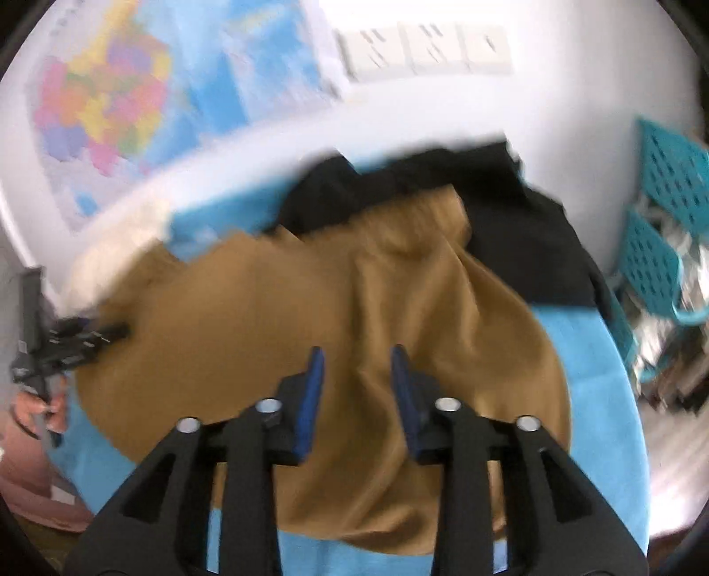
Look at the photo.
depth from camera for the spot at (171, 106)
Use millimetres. 311 mm
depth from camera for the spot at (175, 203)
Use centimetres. 45.9 cm
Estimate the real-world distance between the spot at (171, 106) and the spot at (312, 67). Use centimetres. 25.7 cm
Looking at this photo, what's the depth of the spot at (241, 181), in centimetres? 43.5 cm
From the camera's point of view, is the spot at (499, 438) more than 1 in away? yes
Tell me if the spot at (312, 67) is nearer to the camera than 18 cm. no
